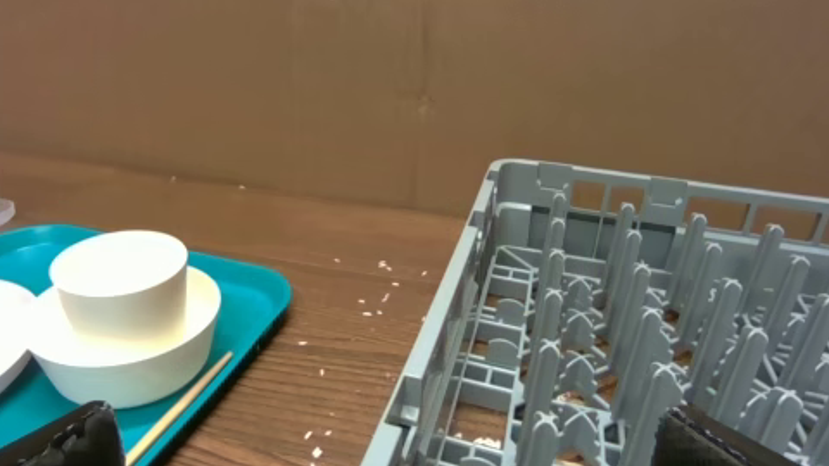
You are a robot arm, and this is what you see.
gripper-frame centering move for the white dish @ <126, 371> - Left: 5.9 in, down: 5.3 in
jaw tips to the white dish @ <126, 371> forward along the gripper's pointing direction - 7.2 in
